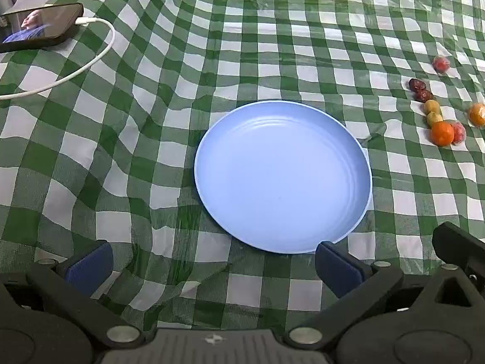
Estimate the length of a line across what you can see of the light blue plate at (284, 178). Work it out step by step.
Physical size ≈ 19.8 cm
Edges: (200, 143), (365, 210)
Size in the image = √((365 - 200)² + (210 - 143)²) = 178 px
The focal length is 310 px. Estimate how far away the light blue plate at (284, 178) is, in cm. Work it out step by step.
Distance = focal length × physical size / size in the image = 310 × 19.8 / 178 = 34.5 cm
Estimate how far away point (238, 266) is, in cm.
29.8
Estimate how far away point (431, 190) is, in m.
0.328
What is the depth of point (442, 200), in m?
0.317
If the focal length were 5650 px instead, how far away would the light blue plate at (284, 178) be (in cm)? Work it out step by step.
Distance = focal length × physical size / size in the image = 5650 × 19.8 / 178 = 628.5 cm
